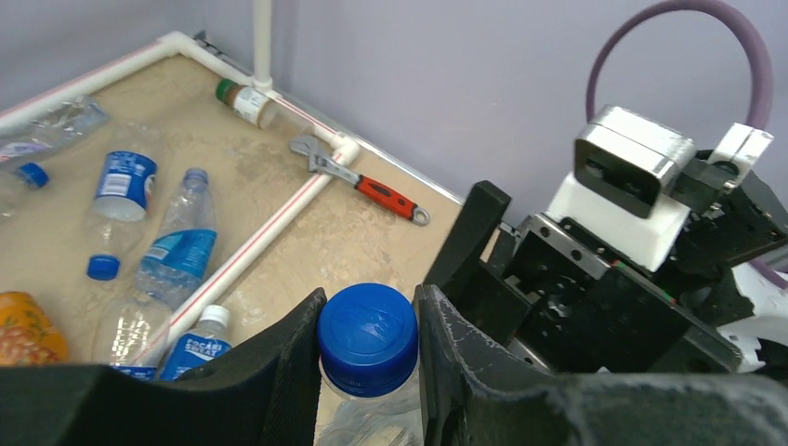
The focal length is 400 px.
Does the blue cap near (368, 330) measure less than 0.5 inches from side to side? no
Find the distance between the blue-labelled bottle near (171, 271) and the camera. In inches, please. Depth: 19 inches.
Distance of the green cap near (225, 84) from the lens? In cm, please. I'd say 67 centimetres.
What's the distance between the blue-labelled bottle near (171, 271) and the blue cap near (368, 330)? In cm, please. 44 centimetres
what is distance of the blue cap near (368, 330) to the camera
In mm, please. Looks like 115 millimetres.
